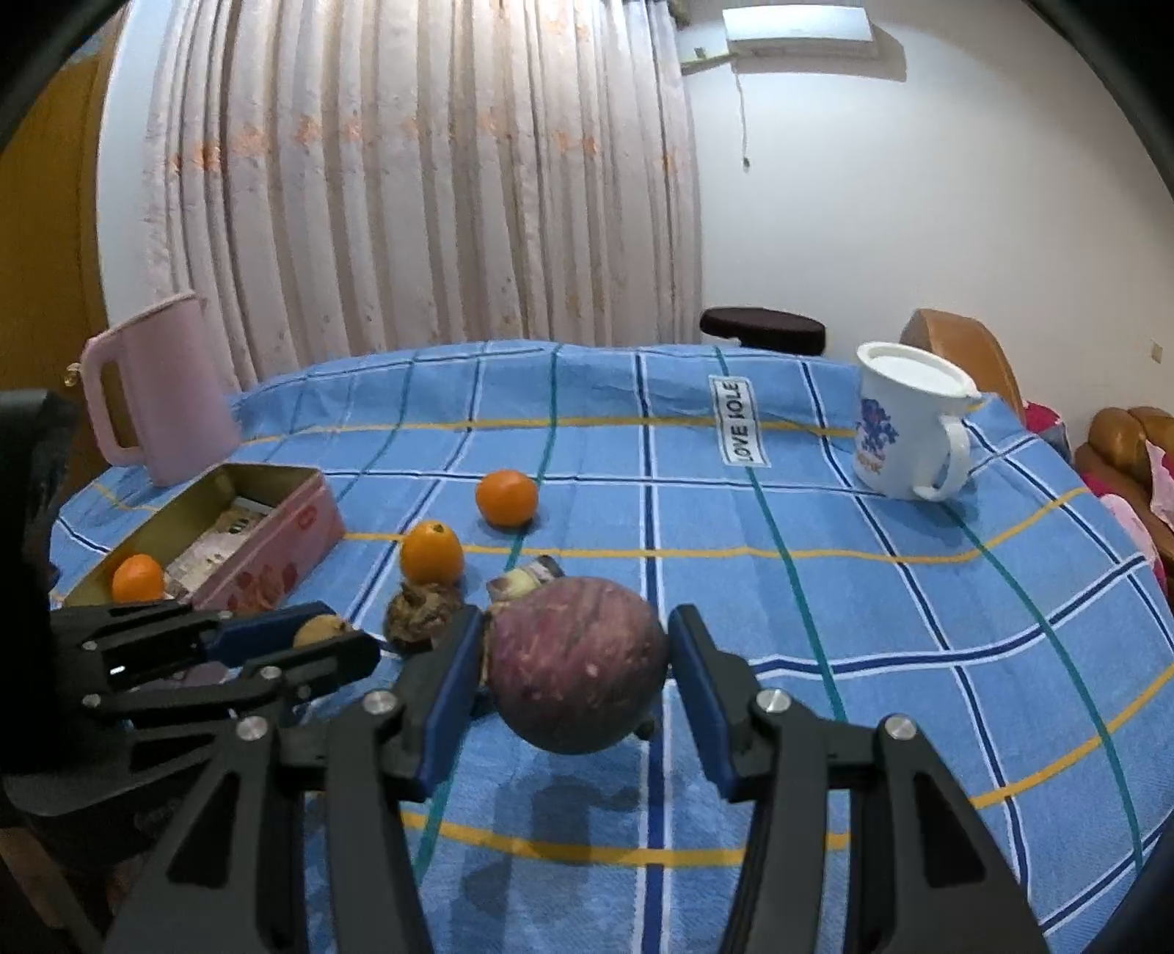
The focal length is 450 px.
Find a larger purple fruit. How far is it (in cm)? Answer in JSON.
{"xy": [577, 650], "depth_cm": 9.7}
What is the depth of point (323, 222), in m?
0.858
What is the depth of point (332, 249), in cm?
91.3
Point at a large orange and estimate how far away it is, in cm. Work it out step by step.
Position in the image: (507, 494)
Endpoints: (475, 499), (538, 499)
Size in pixels = 538 − 475 = 63 px
True size ≈ 3.8 cm
Depth = focal length × true size ÷ size in pixels = 450 × 3.8 ÷ 63 = 27.1 cm
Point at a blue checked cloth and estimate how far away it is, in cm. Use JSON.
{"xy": [821, 571], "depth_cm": 21.7}
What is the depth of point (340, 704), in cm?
16.2
